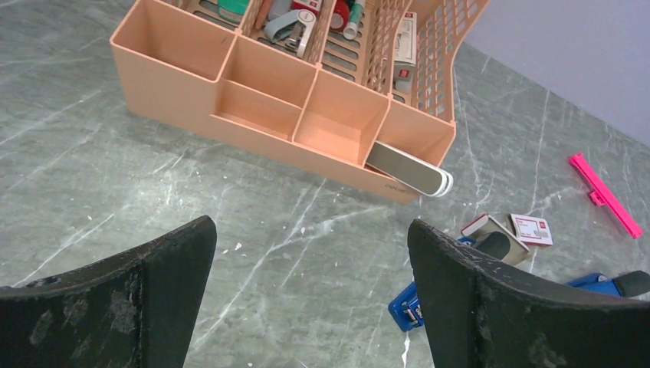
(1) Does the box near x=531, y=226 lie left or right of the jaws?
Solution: Right.
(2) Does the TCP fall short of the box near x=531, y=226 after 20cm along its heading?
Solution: No.
